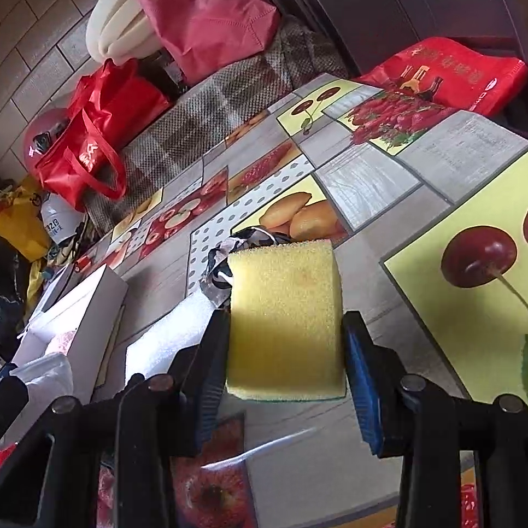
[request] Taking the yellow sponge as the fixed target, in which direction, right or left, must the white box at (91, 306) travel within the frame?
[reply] right
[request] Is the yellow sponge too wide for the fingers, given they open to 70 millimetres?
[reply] no
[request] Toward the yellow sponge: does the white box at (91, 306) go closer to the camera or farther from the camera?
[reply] closer
